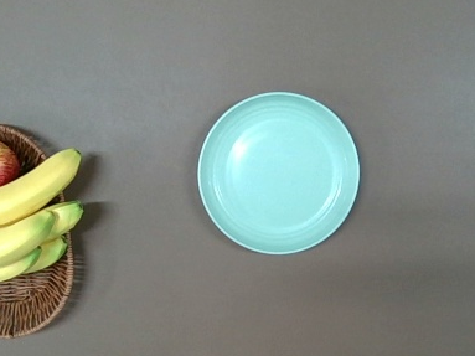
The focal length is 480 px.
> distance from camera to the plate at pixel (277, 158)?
about 60.9 cm
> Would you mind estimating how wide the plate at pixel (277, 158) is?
about 19.8 cm
